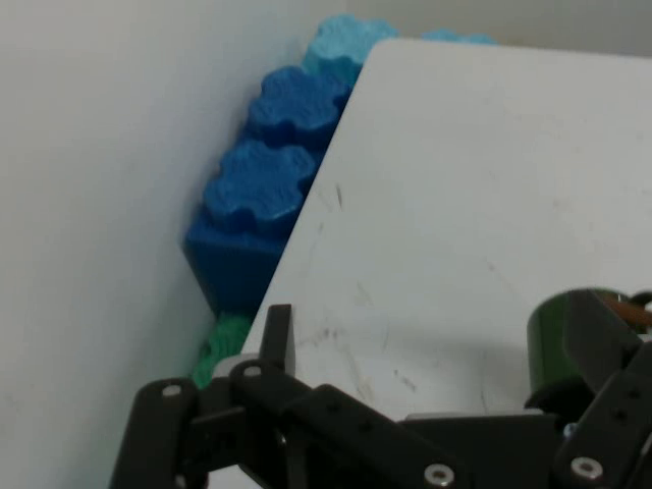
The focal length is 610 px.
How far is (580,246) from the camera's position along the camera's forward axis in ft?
1.891

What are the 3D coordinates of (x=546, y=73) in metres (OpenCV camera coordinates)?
(0.263, -0.203, 0.743)

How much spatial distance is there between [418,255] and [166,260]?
0.968 feet

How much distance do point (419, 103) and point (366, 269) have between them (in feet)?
0.820

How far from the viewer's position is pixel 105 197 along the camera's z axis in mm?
582

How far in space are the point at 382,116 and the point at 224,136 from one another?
211 millimetres

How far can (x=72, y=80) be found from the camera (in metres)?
0.516

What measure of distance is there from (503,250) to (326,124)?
0.941ft

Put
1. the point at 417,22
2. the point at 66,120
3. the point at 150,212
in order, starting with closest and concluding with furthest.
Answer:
the point at 66,120, the point at 150,212, the point at 417,22

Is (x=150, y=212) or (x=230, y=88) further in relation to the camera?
(x=230, y=88)

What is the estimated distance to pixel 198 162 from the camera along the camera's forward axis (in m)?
0.738

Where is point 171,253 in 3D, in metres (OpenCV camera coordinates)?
(-0.178, 0.011, 0.711)

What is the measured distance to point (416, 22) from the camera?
48.90 inches

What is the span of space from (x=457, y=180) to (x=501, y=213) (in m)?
0.060

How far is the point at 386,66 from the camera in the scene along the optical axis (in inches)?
30.47

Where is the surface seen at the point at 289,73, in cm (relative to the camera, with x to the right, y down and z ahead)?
(-4.9, -22.6, 82.1)

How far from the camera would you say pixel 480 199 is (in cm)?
62.4

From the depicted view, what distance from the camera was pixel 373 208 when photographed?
24.68 inches

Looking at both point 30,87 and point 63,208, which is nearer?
point 30,87

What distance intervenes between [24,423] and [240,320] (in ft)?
1.070

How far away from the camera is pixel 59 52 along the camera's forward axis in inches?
19.49

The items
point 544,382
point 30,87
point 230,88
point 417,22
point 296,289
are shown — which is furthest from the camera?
point 417,22

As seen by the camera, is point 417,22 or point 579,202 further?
point 417,22
